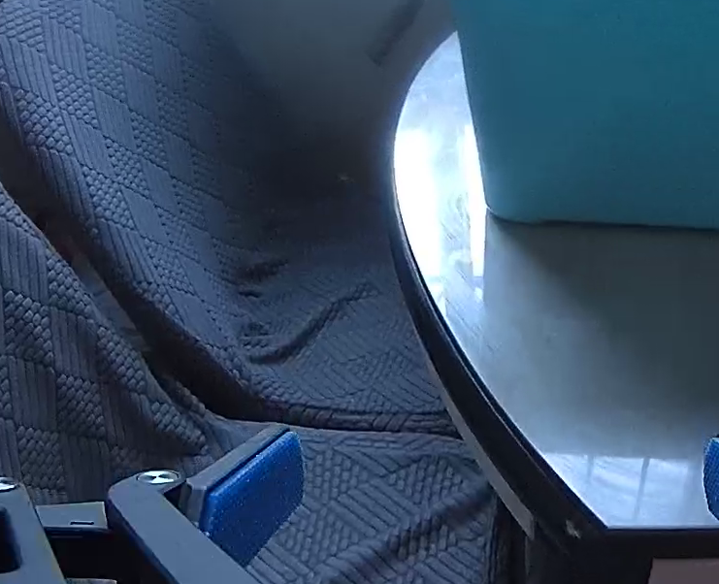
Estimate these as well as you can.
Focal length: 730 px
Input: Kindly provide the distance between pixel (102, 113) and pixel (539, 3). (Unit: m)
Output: 0.562
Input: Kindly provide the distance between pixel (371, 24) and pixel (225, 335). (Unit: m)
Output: 0.523
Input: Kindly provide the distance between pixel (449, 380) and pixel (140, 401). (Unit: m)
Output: 0.435
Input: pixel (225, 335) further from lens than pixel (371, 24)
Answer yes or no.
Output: no
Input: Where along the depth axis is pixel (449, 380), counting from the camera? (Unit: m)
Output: 0.353
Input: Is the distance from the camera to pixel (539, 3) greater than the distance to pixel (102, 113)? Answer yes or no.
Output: no
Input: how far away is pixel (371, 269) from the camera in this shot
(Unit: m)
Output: 0.932
